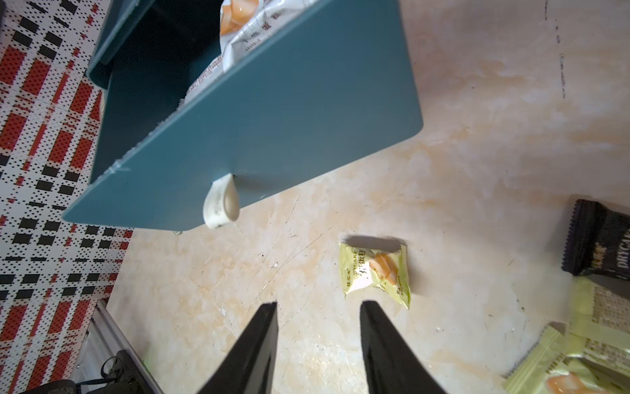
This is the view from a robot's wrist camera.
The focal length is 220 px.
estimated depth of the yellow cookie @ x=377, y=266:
0.212 meters.
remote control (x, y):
No remote control in view.
